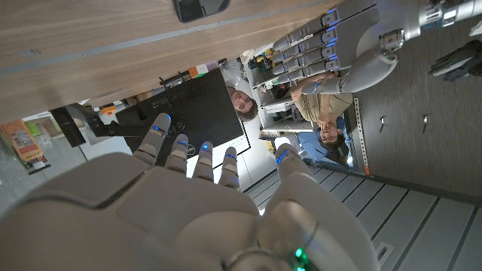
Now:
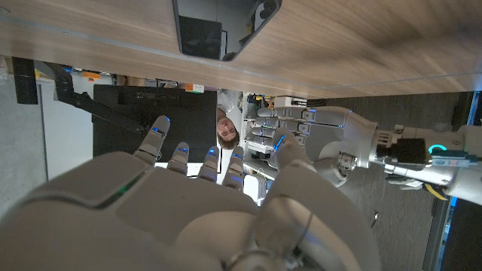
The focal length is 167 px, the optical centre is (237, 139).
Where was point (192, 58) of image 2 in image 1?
[191, 27]
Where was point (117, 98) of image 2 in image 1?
[138, 115]
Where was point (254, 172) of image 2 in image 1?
[281, 132]
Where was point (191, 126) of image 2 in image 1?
[209, 111]
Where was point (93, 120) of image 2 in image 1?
[127, 143]
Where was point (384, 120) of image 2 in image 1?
hidden
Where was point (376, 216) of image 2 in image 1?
[425, 119]
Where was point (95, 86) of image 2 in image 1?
[116, 114]
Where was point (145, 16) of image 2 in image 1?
out of view
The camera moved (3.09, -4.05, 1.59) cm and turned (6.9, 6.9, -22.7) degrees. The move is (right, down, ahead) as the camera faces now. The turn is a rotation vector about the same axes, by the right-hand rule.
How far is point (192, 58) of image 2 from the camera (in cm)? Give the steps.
Match in image 1: (191, 27)
Lens distortion: small, but non-square pixels can throw off triangulation
Depth by eye ≈ 30.0 cm
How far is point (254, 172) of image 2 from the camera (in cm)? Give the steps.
Match in image 1: (281, 132)
Lens distortion: small
Corrected for the turn = (281, 132) rotated by (-6.9, -6.9, 22.7) degrees = (256, 165)
Parallax in y = 165 - 172 = -7 px, too small to triangulate
Depth by eye ≈ 222.7 cm
